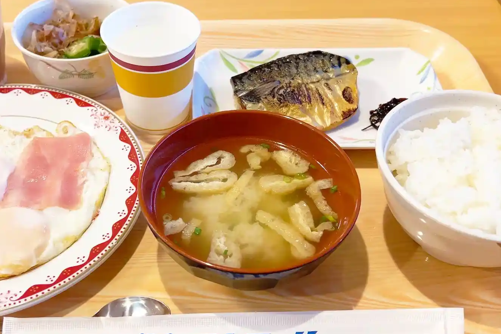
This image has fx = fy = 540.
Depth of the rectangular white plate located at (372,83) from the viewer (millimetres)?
Estimated at 430 millimetres.
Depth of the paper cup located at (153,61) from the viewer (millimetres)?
Estimated at 341 millimetres.
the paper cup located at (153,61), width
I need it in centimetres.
Somewhere near 5.7 centimetres.
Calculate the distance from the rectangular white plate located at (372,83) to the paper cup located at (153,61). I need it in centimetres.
My estimate is 18.8 centimetres.
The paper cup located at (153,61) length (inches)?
It's about 3.5 inches long.
